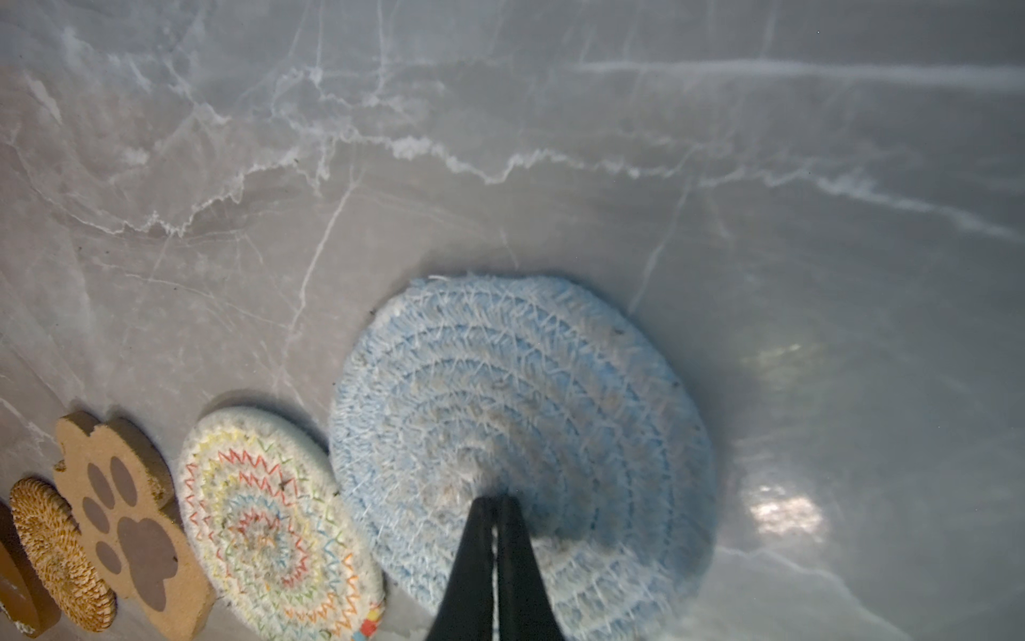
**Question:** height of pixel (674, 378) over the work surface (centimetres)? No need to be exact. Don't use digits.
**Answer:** zero centimetres

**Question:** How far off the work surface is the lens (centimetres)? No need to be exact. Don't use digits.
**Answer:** eight centimetres

